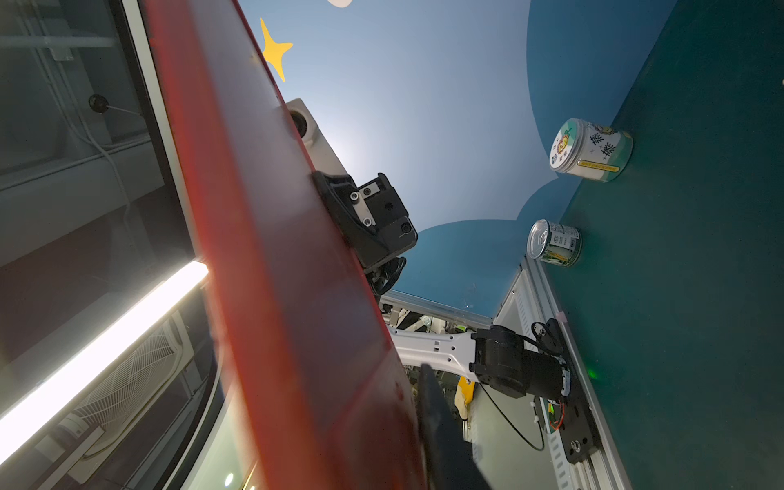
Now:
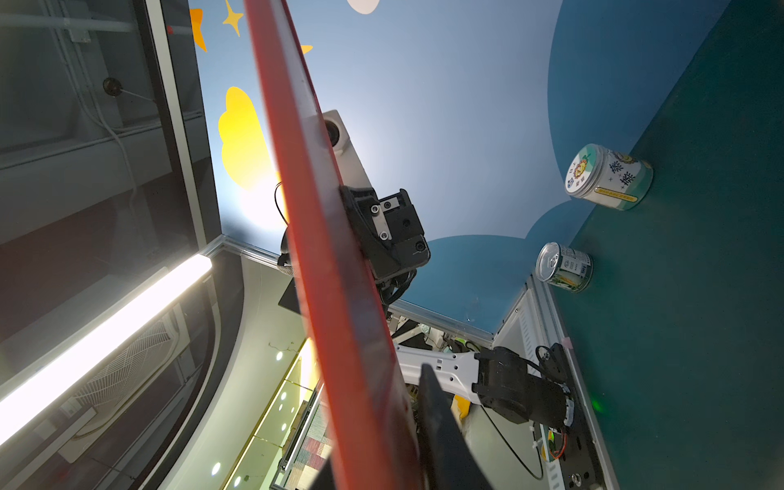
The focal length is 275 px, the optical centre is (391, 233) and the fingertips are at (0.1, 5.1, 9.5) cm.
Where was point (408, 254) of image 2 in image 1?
[395, 237]
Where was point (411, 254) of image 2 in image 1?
[398, 237]
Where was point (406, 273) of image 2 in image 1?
[395, 261]
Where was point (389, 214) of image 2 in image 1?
[370, 200]
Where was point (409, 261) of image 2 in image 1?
[396, 244]
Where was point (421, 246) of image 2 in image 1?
[407, 227]
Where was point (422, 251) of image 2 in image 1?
[408, 232]
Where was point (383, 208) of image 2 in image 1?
[363, 194]
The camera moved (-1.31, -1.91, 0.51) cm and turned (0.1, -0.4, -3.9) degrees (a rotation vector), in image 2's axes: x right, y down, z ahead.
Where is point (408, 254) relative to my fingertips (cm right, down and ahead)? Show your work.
In image 1: (395, 237)
Lens distortion: small, but non-square pixels can throw off triangulation
Depth by eye ≈ 19.0 cm
Right of the camera = (x − centre x) × depth ÷ focal length = (408 − 391) × 19.0 ÷ 275 = 1.2 cm
Down from the camera = (y − centre y) × depth ÷ focal length = (254 − 233) × 19.0 ÷ 275 = 1.5 cm
Offset = (right, down, depth) − fingertips = (1.2, 1.5, 19.0) − (0.1, 5.1, 9.5) = (1.1, -3.6, 9.5) cm
Is that point where the fingertips would close? no
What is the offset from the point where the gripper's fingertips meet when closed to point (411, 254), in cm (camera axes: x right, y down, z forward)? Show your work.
In image 1: (398, 237)
Lens distortion: small, but non-square pixels can throw off triangulation
Depth by eye ≈ 19.1 cm
Right of the camera = (x − centre x) × depth ÷ focal length = (411 − 391) × 19.1 ÷ 275 = 1.4 cm
Down from the camera = (y − centre y) × depth ÷ focal length = (254 − 233) × 19.1 ÷ 275 = 1.5 cm
Offset = (right, down, depth) − fingertips = (1.4, 1.5, 19.1) − (0.1, 5.1, 9.5) = (1.3, -3.6, 9.6) cm
Is that point where the fingertips would close? no
